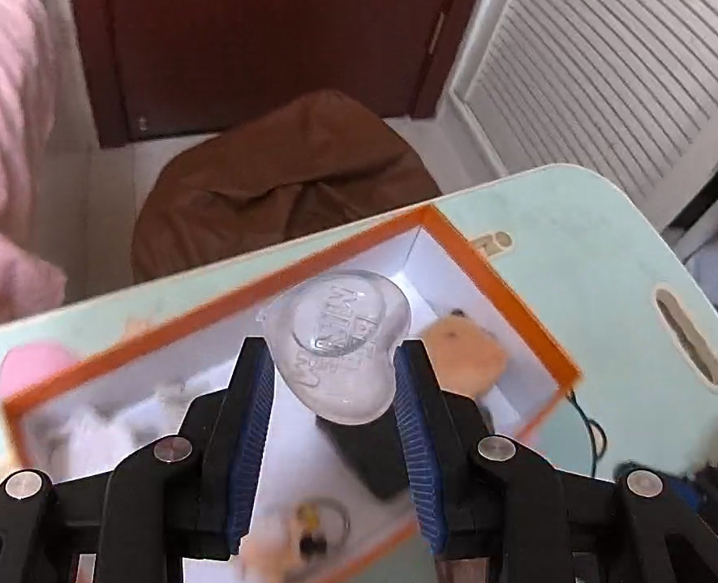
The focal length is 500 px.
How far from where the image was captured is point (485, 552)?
71 mm

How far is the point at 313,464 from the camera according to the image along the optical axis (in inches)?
9.80

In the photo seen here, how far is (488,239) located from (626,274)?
124mm

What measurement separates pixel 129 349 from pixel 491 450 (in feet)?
0.561

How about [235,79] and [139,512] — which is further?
[235,79]

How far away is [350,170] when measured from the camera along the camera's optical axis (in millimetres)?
745

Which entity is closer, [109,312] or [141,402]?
[141,402]

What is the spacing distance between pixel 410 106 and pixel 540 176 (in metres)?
0.819

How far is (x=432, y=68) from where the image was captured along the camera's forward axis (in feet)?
3.414

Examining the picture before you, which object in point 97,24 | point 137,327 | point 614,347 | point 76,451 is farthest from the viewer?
point 97,24

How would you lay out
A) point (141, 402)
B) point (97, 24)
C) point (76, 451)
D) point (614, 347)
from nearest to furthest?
point (76, 451) → point (141, 402) → point (614, 347) → point (97, 24)

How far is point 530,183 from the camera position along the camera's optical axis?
393 mm

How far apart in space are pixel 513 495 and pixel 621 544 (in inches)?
0.78

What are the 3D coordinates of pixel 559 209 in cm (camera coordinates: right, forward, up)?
(16.5, 38.3, 6.3)

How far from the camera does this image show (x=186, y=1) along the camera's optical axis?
2.387ft

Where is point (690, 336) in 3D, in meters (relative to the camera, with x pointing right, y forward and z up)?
(0.266, 0.338, -0.044)

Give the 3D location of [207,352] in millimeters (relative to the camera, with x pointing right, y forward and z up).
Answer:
(-76, 243, -32)

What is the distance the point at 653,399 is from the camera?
30.5 cm

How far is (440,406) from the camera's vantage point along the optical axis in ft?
0.307

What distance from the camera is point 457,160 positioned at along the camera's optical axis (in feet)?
3.704

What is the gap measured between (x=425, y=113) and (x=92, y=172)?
0.792m

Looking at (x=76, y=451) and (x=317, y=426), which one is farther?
(x=317, y=426)

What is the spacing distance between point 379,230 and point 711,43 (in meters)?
0.603
